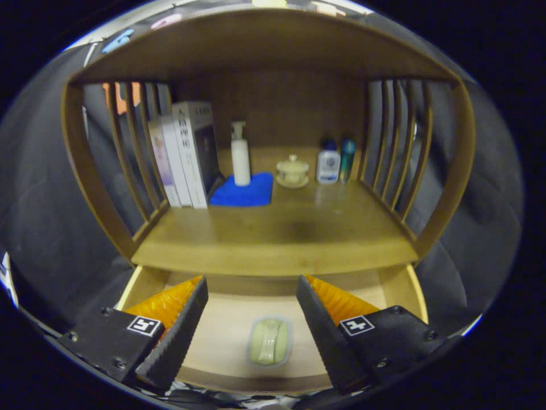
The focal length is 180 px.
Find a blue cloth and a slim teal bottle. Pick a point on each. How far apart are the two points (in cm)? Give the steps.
Blue cloth: pixel (251, 195), depth: about 41.6 cm
Slim teal bottle: pixel (347, 146), depth: about 41.4 cm
Offset in the image plane: about 29.7 cm
Depth offset = 41.6 - 41.4 = 0.2 cm
Distance = sqrt(offset in the image plane^2 + depth offset^2) = sqrt(29.7^2 + 0.2^2) = 29.7 cm
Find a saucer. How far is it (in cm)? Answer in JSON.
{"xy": [302, 183], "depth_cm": 45.9}
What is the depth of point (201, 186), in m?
0.378
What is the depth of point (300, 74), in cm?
32.5
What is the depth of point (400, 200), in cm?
29.6
